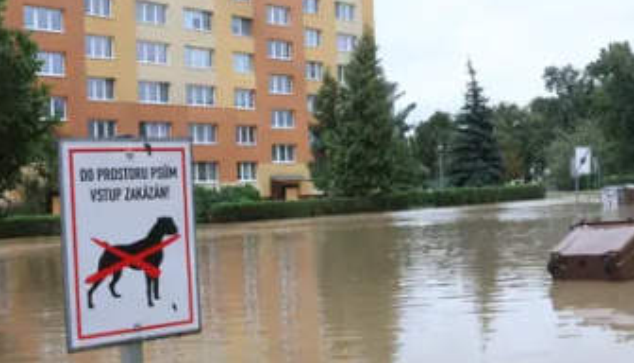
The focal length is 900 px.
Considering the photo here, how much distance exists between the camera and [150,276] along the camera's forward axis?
301 centimetres

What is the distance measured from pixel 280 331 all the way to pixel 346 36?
6144cm

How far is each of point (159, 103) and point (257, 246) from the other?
30936mm

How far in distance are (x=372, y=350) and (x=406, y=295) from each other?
4275 mm

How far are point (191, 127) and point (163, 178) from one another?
55407 mm

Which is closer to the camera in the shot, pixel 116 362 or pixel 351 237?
pixel 116 362

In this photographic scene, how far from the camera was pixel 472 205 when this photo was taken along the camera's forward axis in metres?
61.2

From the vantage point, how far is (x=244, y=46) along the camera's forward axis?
203 feet

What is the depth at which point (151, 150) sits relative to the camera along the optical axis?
306 cm

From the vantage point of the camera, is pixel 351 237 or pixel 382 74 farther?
pixel 382 74

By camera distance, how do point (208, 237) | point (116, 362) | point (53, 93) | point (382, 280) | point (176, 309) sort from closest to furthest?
point (176, 309) < point (116, 362) < point (382, 280) < point (208, 237) < point (53, 93)

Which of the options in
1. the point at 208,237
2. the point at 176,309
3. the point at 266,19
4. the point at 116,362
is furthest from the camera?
the point at 266,19

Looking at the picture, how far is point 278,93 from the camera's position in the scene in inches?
2512

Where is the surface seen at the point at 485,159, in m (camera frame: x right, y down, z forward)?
(12.65, -1.62, 66.63)

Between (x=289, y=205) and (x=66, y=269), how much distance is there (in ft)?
152

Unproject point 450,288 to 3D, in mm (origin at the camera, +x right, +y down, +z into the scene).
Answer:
(2054, 1646, 13780)

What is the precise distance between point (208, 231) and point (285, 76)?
2661cm

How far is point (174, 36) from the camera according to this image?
57708 mm

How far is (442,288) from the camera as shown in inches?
545

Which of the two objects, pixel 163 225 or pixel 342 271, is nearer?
pixel 163 225

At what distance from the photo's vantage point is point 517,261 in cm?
1753

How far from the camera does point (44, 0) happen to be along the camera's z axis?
5068 centimetres

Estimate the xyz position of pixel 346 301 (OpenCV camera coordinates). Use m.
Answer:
(0.43, 1.71, 12.89)
